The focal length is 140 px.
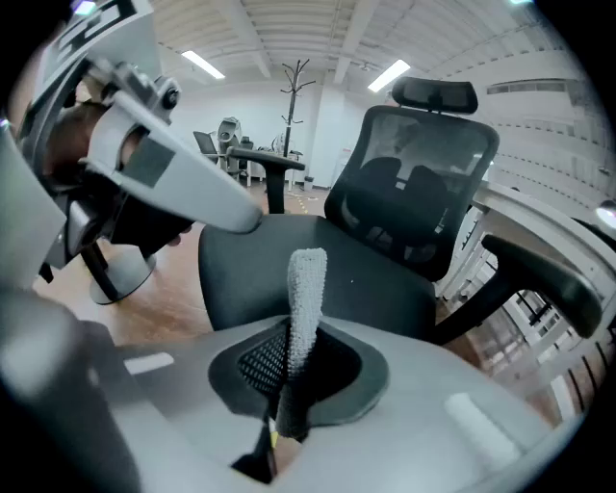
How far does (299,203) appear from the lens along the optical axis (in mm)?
2245

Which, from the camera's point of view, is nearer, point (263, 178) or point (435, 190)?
point (435, 190)

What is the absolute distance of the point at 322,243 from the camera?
36.9 centimetres

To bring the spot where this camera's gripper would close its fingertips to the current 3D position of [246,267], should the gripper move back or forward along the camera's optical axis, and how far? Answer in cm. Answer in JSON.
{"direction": "forward", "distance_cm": 12.5}

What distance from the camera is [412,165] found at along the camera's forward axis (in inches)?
14.47

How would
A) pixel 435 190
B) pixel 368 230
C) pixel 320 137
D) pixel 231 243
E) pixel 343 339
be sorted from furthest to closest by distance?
pixel 320 137 > pixel 368 230 > pixel 435 190 > pixel 231 243 > pixel 343 339

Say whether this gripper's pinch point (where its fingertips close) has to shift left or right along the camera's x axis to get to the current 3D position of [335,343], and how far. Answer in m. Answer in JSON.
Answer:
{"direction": "right", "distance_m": 0.023}

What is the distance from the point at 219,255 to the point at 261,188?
2961 millimetres

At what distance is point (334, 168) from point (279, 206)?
3430 mm

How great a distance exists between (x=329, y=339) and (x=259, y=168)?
3993 millimetres

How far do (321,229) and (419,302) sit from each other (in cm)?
32.1

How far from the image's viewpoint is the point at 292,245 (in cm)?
32.2

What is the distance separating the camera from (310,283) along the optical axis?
0.300ft

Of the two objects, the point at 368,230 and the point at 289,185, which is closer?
the point at 368,230

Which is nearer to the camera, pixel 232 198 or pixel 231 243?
pixel 232 198

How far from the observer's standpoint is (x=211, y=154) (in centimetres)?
151.1

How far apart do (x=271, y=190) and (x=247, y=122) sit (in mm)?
3790

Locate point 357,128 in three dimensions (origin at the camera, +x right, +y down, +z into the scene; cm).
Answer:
(126.1, -275.4, 284.2)

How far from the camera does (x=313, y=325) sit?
8.1cm

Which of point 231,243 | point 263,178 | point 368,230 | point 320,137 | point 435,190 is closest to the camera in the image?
point 231,243

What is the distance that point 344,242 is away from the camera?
0.412m

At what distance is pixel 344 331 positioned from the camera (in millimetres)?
71

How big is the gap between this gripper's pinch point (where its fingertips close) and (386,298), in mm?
199

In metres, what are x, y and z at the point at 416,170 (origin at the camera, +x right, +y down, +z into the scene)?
(0.346, -0.225, 0.360)

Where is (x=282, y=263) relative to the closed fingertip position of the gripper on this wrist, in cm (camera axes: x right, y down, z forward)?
(-3.4, -1.7, 15.3)

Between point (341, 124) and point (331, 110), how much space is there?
40.1 cm

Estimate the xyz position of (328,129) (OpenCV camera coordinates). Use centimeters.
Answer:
(54.9, -263.2, 283.7)
